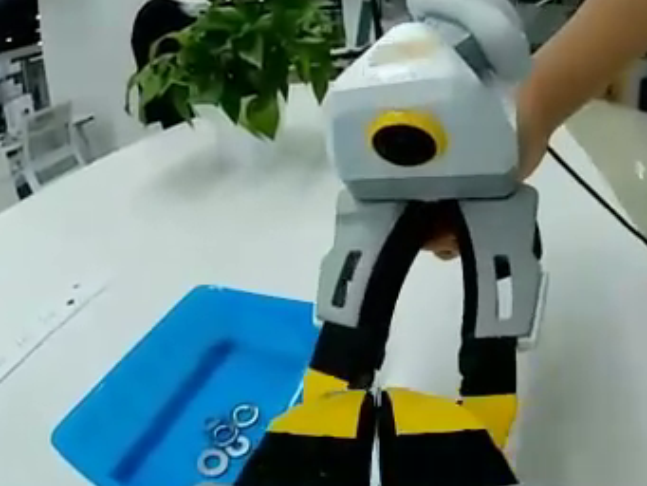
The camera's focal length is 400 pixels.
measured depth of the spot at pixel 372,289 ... 16.4 cm.
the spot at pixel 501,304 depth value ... 13.7 cm.
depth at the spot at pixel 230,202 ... 56.8 cm.
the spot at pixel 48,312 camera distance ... 36.1 cm.
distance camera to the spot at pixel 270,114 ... 60.9 cm.
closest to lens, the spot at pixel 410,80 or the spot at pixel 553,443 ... The spot at pixel 410,80.
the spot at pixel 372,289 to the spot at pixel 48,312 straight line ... 38.4 cm.
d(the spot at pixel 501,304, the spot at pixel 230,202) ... 48.2 cm.
